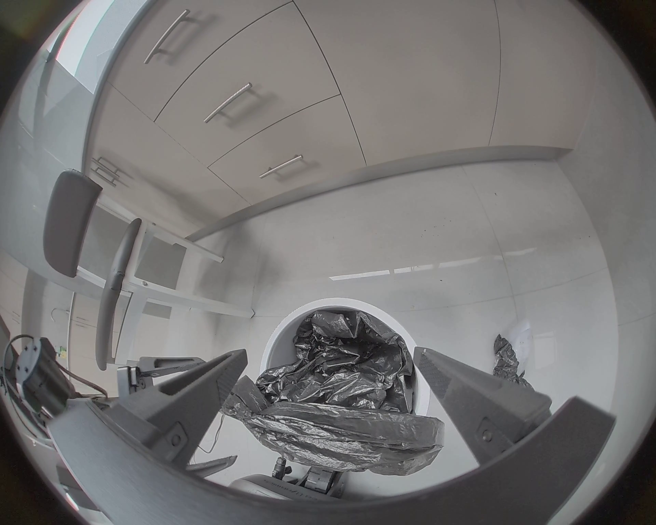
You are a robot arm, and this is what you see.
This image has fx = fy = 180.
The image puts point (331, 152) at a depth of 445 millimetres.
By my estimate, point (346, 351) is 212 millimetres from the camera.
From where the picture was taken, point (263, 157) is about 451 millimetres away.
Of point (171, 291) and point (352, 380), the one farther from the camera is point (171, 291).
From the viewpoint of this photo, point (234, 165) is 465 millimetres away.
